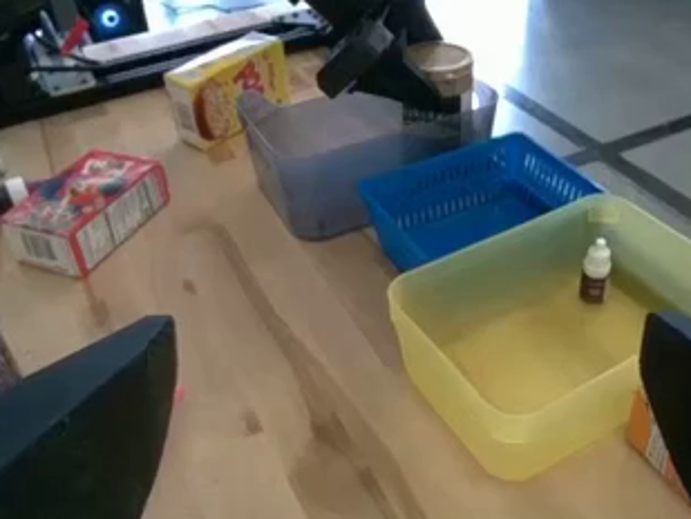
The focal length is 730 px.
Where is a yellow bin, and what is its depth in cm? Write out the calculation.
Location: (519, 354)
Edges: (521, 226), (628, 415)
Size in the image = sqrt((628 - 521)**2 + (415 - 226)**2) = 217 px
True size ~ 13.6 cm
Depth = focal length * true size / size in the image = 730 * 13.6 / 217 = 45.8 cm
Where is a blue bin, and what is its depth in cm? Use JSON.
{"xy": [475, 191], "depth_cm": 59.2}
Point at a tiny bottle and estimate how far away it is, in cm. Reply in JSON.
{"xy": [598, 256], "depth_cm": 48.4}
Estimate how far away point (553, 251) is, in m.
0.497
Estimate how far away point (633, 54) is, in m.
2.728
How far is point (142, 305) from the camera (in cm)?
53.6
